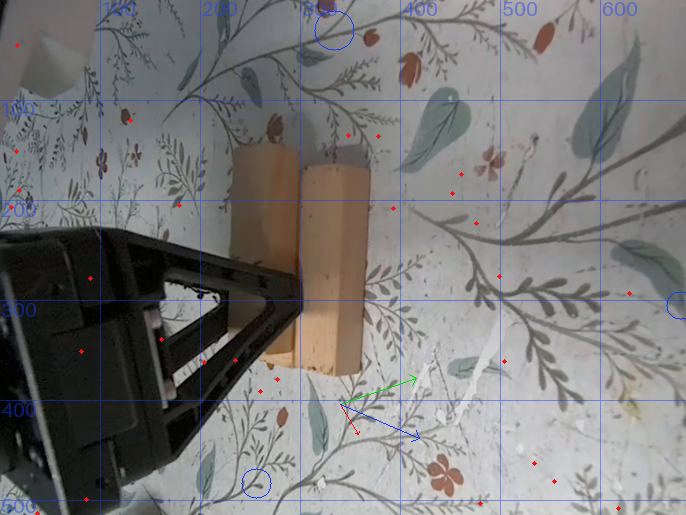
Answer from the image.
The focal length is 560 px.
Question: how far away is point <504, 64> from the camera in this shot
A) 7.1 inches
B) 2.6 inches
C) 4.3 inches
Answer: A

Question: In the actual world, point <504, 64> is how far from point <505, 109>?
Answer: 0.5 inches

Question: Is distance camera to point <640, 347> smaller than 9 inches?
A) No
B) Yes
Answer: B

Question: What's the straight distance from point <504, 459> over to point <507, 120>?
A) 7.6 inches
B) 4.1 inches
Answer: B

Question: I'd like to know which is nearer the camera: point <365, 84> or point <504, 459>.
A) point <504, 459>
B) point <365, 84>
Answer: A

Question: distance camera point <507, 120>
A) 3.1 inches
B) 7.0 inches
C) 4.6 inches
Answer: B

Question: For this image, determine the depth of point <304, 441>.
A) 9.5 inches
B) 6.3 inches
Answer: A

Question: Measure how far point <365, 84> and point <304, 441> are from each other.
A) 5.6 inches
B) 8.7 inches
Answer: A

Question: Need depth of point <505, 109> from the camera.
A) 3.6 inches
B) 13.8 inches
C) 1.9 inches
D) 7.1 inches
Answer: D

